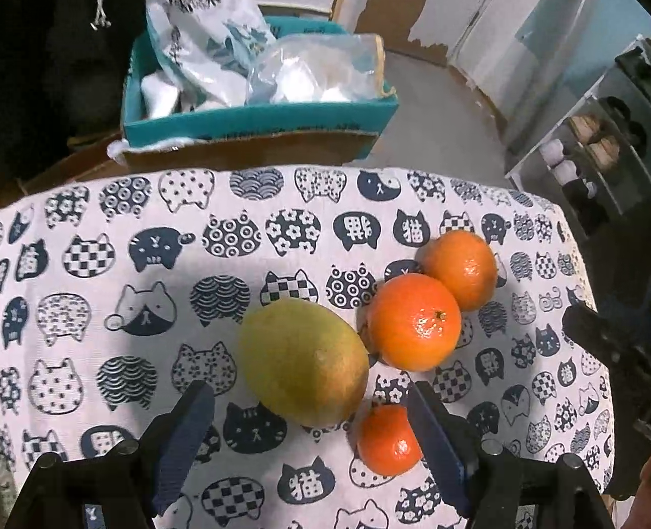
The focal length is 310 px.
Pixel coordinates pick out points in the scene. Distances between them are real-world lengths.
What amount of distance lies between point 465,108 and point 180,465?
157.3 centimetres

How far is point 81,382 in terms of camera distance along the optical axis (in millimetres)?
135

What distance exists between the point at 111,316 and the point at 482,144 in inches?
53.35

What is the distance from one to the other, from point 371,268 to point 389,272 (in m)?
0.02

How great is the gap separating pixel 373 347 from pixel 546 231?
0.941 ft

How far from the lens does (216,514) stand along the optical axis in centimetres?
13.6

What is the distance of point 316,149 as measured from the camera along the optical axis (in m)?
0.41

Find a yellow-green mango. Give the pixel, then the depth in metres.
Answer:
(302, 360), 0.140 metres

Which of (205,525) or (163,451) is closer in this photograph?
(163,451)

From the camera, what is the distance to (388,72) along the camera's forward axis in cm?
116.8

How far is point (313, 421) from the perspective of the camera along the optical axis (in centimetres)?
15.0

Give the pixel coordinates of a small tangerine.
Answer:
(386,440)

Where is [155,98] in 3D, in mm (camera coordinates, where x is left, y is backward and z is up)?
(220, -324, 231)

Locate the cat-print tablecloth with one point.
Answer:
(109, 315)

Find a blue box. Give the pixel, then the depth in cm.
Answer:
[260, 118], 32.4 cm

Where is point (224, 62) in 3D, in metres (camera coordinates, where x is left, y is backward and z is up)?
(0.125, -0.326, 0.270)

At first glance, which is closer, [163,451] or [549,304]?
[163,451]

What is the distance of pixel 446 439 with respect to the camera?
0.07 meters

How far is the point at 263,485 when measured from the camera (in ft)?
0.51

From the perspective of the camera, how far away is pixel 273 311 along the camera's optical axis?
15.0cm

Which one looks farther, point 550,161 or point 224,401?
point 550,161
